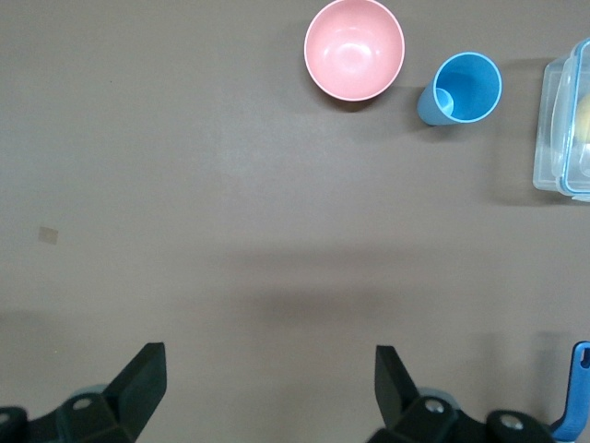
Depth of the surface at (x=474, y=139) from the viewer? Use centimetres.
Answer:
54 centimetres from the camera.
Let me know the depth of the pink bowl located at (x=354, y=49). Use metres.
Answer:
Approximately 0.52 metres.
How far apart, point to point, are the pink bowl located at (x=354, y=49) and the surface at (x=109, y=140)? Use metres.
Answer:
That's roughly 0.40 metres.
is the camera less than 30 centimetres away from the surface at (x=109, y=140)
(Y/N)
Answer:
N
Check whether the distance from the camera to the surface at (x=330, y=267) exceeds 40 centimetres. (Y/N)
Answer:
Y
